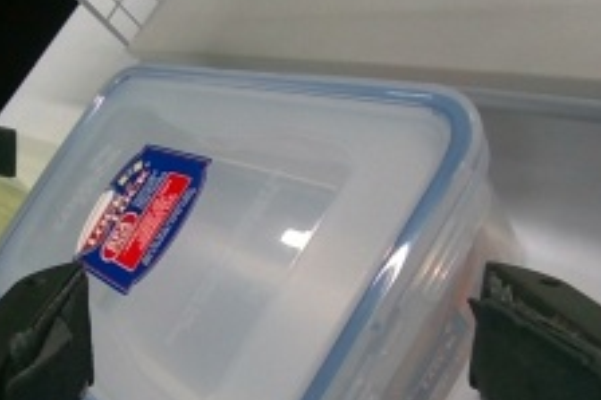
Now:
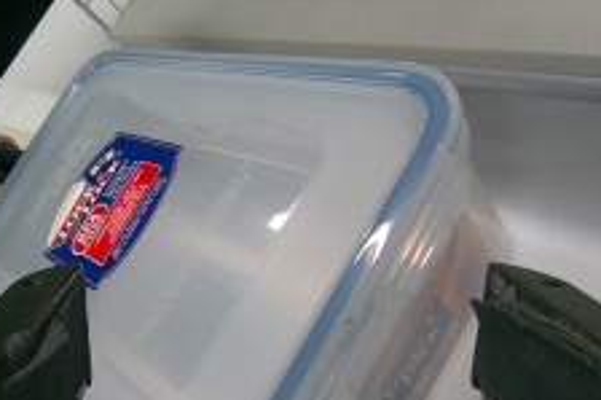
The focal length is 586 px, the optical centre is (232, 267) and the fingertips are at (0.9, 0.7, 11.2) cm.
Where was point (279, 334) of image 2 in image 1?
[308, 338]
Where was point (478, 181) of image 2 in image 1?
[496, 197]
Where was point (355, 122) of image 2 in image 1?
[380, 140]
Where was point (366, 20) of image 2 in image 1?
[384, 41]
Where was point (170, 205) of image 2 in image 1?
[199, 215]
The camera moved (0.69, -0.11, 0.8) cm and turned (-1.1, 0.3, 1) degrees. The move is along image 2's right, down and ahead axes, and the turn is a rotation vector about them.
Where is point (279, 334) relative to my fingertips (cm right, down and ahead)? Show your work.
Same point in image 1: (308, 338)
Lens distortion: small
Without the rotation = (308, 338) rotated by (1.1, -0.3, -1) degrees = (306, 325)
Disparity in x = 306 - 279 = 27 px
Pixels from centre = 306 - 232 = 74 px
Depth = (focal length · move right - pixels from centre · move ahead) / disparity = (586 · 0.69 - 74 · 0.8) / 27 = (404.34 - 59.2) / 27 = 345.14 / 27 = 12.8 cm
Right of the camera = (x - centre x) · depth / focal length = (279 - 232) · 12.8 / 586 = 1.0 cm
Down from the camera = (y - centre y) · depth / focal length = (334 - 267) · 12.8 / 586 = 1.5 cm
From the fingertips = (right, down, depth) - fingertips = (1.0, 1.5, 12.8) - (0.9, 0.7, 11.2) = (0.1, 0.8, 1.6) cm
If I closed now, would that point be between the fingertips? maybe
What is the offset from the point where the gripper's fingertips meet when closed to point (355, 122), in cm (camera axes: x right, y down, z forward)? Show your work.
Same point in image 1: (380, 140)
Lens distortion: small
Without the rotation = (380, 140) rotated by (1.1, -0.3, -1) degrees = (375, 126)
Disparity in x = 375 - 355 = 20 px
Pixels from centre = 375 - 232 = 143 px
Depth = (focal length · move right - pixels from centre · move ahead) / disparity = (586 · 0.69 - 143 · 0.8) / 20 = (404.34 - 114.4) / 20 = 289.94 / 20 = 14.5 cm
Right of the camera = (x - centre x) · depth / focal length = (355 - 232) · 14.5 / 586 = 3.0 cm
Down from the camera = (y - centre y) · depth / focal length = (122 - 267) · 14.5 / 586 = -3.6 cm
From the fingertips = (right, down, depth) - fingertips = (3.0, -3.6, 14.5) - (0.9, 0.7, 11.2) = (2.1, -4.3, 3.3) cm
If I closed now, would that point be between the fingertips? no
